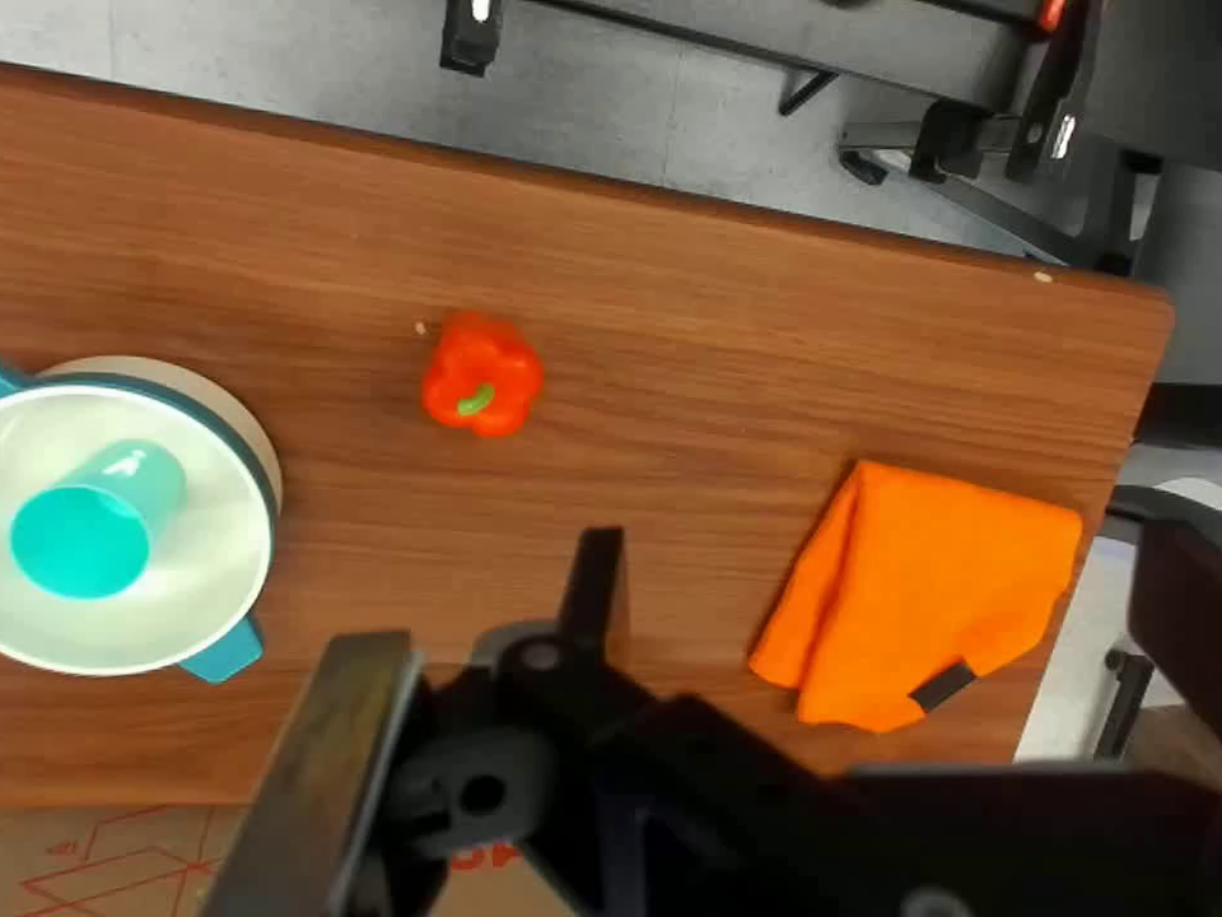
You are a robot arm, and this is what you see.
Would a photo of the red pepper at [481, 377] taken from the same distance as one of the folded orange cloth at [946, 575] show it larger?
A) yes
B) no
B)

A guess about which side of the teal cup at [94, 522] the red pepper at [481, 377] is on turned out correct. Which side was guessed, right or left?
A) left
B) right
B)

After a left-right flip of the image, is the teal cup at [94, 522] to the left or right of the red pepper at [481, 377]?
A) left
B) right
B)

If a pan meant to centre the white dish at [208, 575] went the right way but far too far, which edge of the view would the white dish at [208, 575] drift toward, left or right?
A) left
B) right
B)

